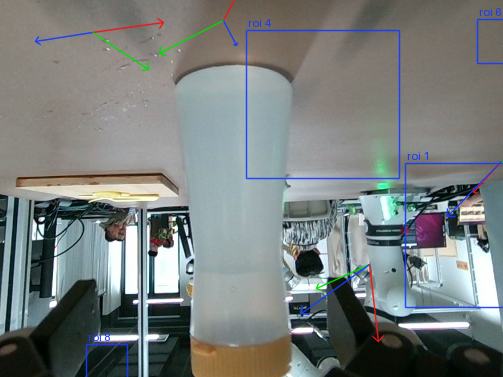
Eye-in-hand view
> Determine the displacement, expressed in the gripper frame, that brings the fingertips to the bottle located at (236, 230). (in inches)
0.4 inches to the right, 0.4 inches up and 1.3 inches forward in the hand's frame.
